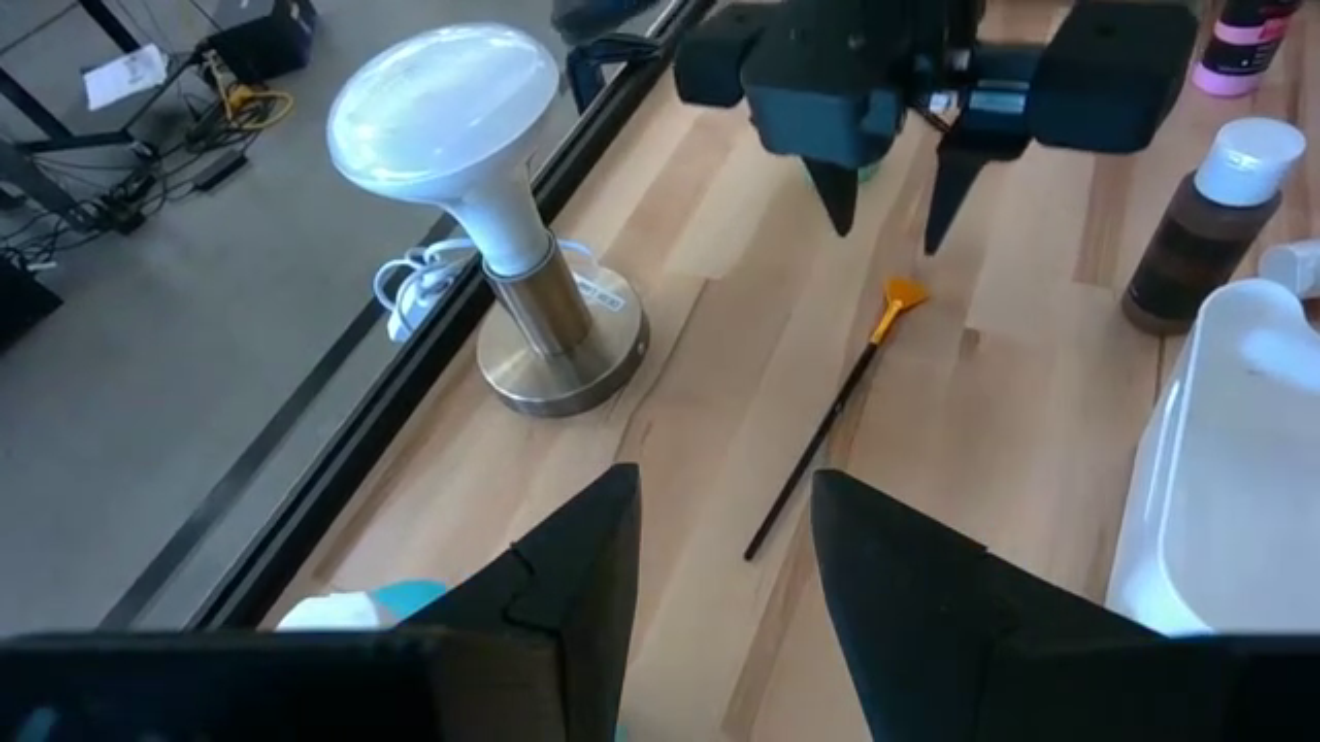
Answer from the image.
Tell me how long the dark bottle at (1226, 196) is, end to end. Answer in a sentence.
The overall length of the dark bottle at (1226, 196) works out to 9.8 cm.

Before I do anything, I need to know how wide the dark bottle at (1226, 196) is. Answer in a sentence.
The span of the dark bottle at (1226, 196) from edge to edge is 3.4 cm.

